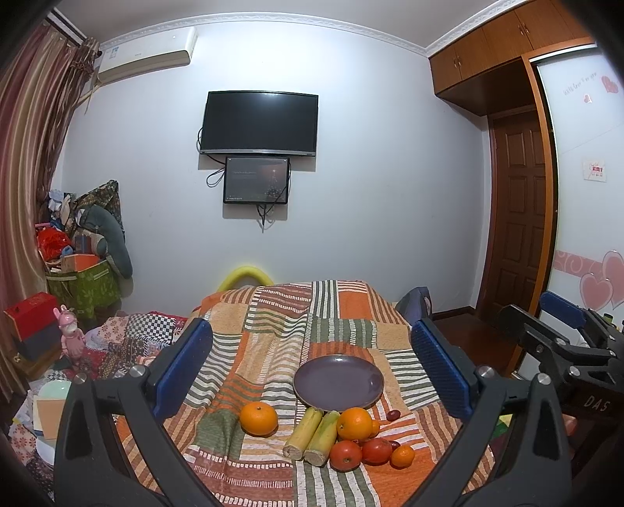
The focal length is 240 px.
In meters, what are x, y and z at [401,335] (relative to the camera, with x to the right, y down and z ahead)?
(0.280, 0.267, 0.693)

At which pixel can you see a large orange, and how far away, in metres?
(354, 422), 0.293 metres

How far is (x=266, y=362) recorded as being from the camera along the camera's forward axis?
0.538m

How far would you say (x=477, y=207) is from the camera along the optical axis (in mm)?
1849

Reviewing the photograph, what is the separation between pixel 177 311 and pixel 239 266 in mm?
577

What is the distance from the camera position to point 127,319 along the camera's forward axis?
795 mm

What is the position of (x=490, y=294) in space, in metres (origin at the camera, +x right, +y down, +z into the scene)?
(1.680, 0.403, 1.797)

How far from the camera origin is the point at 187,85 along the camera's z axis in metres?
1.184

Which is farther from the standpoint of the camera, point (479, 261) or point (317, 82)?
point (479, 261)

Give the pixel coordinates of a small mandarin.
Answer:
[402, 455]

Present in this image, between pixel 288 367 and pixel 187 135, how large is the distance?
1482 millimetres

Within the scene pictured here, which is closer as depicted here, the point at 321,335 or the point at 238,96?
the point at 321,335

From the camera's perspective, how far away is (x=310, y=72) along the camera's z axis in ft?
4.416

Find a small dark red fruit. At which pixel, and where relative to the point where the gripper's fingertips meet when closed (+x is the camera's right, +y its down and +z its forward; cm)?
(393, 415), offset (14.7, 26.4, 21.5)

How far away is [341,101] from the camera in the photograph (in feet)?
4.709

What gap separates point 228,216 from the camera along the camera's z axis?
1431 mm

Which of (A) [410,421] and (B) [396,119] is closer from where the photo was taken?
(A) [410,421]

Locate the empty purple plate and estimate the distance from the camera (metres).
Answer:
[338,382], 0.470 metres

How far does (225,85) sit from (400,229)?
5.323 ft

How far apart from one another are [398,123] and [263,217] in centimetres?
121.8

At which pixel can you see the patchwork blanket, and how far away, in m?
[272, 323], 0.675 m

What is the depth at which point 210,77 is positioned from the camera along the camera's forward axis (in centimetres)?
121.0
